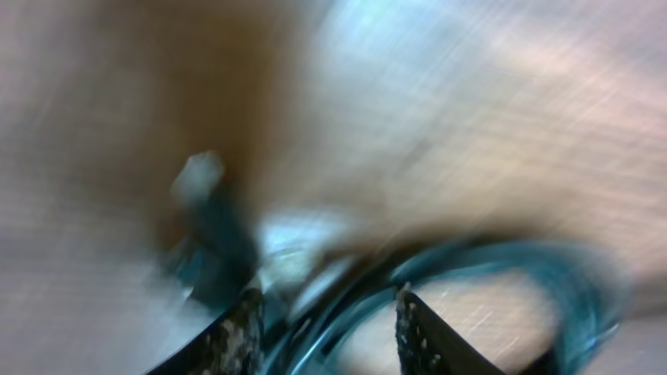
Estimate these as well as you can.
The depth of the spot at pixel (567, 185) exceeds that of the spot at pixel (64, 222) by 2.5 centimeters.
The estimated depth of the spot at pixel (18, 282) from the camera is 8.9 centimeters.
The segment joining the spot at pixel (148, 255) and the spot at pixel (587, 222) has a length of 14.3 centimeters.
The spot at pixel (587, 222) is at a depth of 11.9 centimeters.
